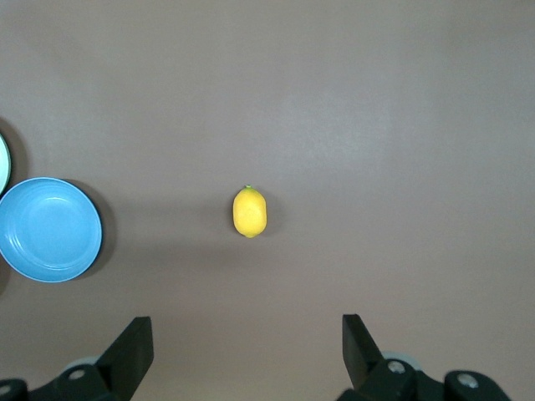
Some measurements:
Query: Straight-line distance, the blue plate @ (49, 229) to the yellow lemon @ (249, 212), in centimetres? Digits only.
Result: 38.6
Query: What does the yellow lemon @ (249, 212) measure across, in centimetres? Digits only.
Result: 6.0
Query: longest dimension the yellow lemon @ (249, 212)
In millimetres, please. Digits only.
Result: 90
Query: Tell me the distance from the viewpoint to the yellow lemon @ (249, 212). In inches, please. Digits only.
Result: 21.3
